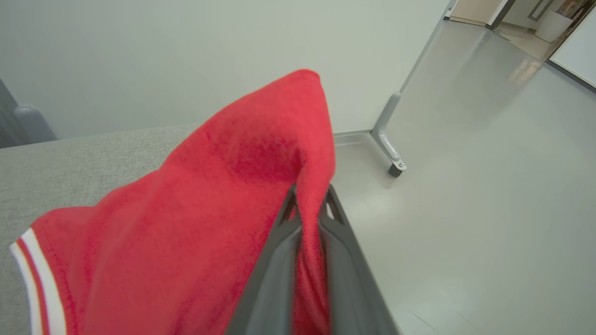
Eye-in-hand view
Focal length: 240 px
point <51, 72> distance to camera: 43.2cm
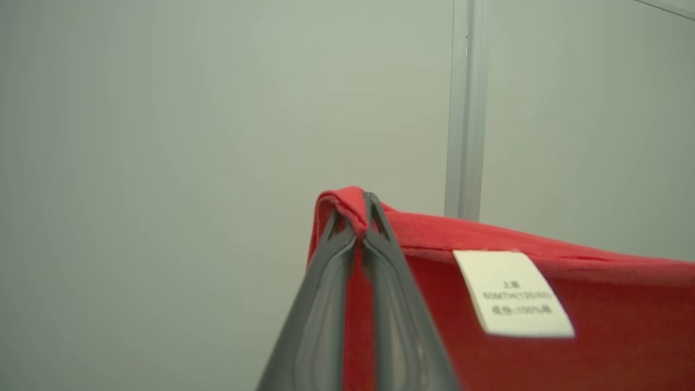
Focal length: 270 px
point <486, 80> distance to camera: 46.0cm
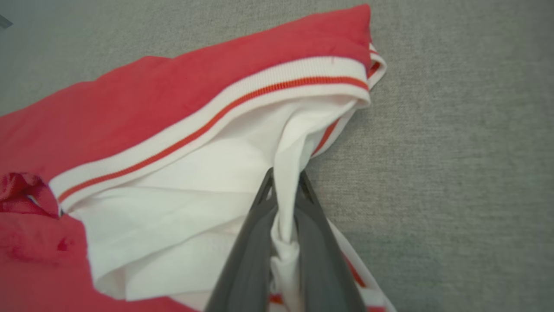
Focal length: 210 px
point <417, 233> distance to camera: 8.4cm
